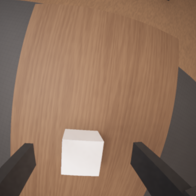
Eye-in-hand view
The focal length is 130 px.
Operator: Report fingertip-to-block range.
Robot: roughly 0.075 metres
